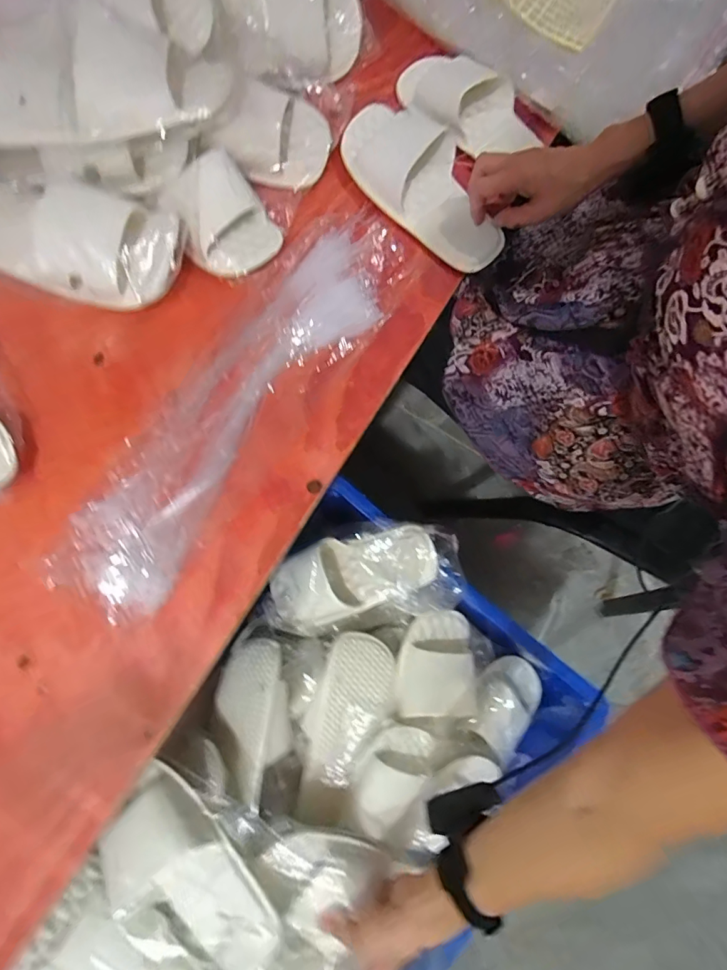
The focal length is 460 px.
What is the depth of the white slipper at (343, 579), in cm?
58.4
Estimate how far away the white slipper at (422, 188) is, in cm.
53.5
